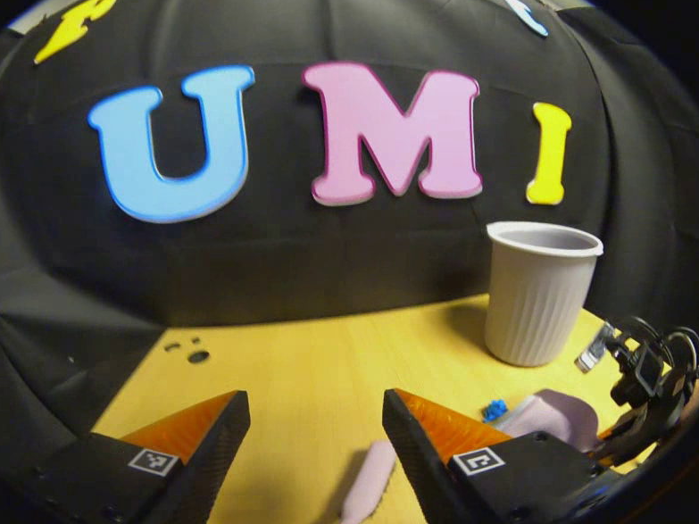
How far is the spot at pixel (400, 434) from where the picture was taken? 104 mm
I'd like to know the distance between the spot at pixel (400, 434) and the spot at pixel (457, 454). 40 mm
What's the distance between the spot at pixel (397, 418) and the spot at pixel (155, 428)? 104 mm
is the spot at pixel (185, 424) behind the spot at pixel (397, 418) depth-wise no
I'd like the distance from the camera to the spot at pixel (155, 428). 74 mm
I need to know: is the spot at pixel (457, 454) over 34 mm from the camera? yes
